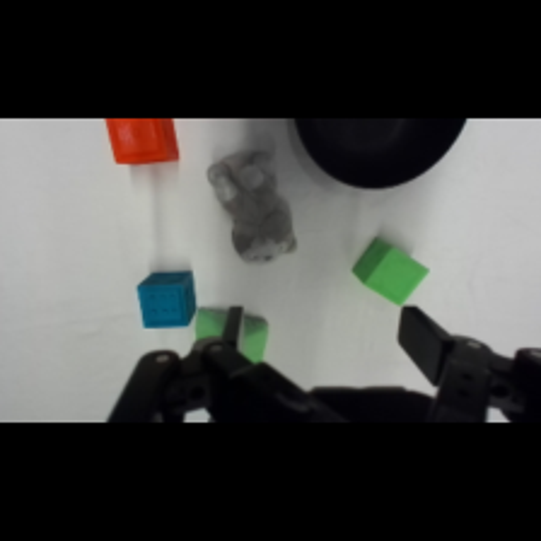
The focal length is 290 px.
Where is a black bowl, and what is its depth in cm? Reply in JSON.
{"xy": [358, 153], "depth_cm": 34.5}
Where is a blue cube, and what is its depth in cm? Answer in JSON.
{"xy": [167, 300], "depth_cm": 35.4}
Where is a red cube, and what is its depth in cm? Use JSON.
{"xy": [134, 141], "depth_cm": 29.5}
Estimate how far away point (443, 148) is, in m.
0.294
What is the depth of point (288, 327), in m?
0.415
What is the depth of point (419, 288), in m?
0.400
